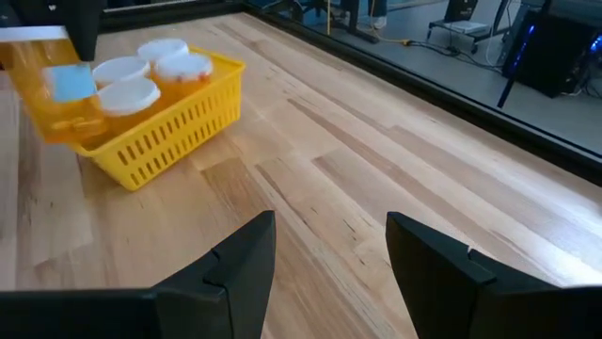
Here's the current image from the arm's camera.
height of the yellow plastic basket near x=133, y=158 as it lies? 6.3cm
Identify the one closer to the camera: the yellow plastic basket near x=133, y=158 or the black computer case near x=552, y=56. The yellow plastic basket
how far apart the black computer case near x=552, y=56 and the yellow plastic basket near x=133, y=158 281.3cm
